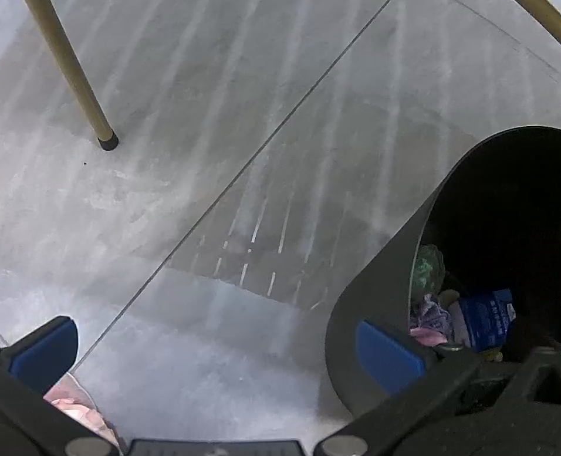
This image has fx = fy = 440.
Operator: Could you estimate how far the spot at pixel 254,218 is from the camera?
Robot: 49.1 centimeters.
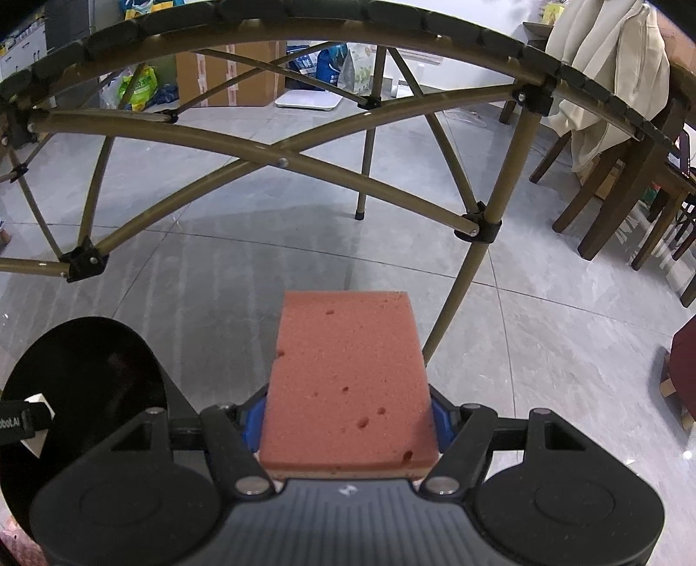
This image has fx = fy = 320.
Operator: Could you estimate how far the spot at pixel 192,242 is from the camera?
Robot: 68.4 centimeters.
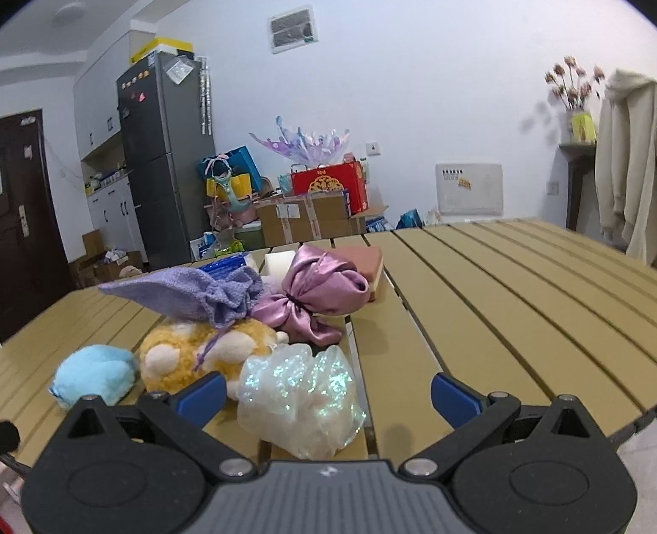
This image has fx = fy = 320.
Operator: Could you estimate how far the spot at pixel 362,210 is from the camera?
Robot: 168.6 centimeters.
